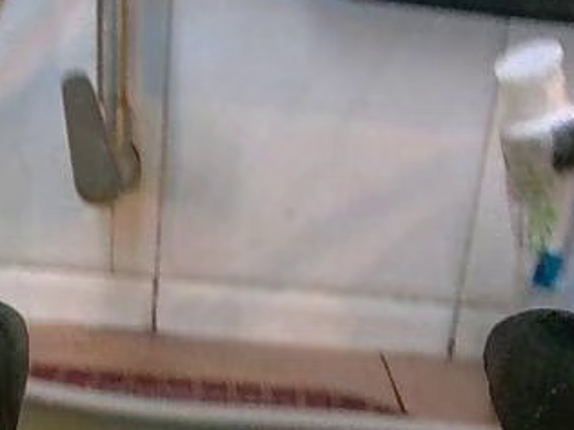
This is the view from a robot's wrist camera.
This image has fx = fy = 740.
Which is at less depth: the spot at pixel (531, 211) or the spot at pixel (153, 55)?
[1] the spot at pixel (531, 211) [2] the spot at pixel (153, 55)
[1]

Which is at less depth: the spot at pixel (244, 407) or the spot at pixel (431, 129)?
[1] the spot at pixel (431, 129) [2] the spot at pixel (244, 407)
[2]

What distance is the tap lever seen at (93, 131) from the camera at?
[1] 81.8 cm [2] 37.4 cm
[2]

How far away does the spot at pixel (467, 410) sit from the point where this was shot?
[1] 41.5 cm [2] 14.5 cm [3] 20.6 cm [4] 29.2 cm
[1]

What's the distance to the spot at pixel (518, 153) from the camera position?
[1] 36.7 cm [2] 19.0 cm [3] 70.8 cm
[1]

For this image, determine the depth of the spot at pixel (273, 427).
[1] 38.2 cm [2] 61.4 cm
[1]

